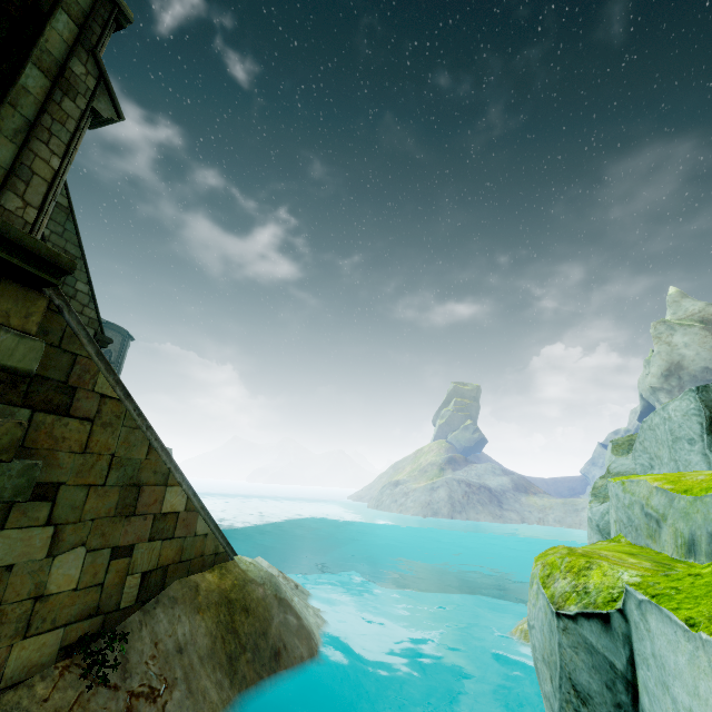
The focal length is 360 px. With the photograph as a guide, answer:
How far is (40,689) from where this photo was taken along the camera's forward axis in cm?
370

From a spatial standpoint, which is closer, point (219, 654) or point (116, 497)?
point (116, 497)

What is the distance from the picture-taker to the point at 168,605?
17.2 feet

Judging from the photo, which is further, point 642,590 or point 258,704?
point 258,704

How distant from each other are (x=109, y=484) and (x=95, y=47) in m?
8.30

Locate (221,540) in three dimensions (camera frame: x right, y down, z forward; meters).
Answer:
(-2.56, 3.52, 6.81)

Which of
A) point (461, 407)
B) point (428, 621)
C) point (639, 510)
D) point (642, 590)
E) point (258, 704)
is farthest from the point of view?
point (461, 407)

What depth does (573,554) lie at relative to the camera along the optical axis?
2.90 metres

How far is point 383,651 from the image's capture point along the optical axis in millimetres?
7738

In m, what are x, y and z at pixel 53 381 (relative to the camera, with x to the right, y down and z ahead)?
(-3.44, 0.29, 4.05)

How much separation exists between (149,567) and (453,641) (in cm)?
698

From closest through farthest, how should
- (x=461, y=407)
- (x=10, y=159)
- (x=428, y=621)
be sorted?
1. (x=10, y=159)
2. (x=428, y=621)
3. (x=461, y=407)

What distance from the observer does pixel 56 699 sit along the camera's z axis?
371 cm

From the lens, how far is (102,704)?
3.92m

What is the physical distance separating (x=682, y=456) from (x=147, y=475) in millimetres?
8198

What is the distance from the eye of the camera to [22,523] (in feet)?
12.2

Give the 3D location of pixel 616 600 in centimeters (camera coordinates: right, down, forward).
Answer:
(156, 146, 212)

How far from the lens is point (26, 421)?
3.71 metres

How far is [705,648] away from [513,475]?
53629 mm

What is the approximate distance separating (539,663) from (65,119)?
10.0 meters

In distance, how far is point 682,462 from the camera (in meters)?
5.57

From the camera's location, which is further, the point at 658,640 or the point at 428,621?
the point at 428,621

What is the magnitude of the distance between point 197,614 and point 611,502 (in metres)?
6.44
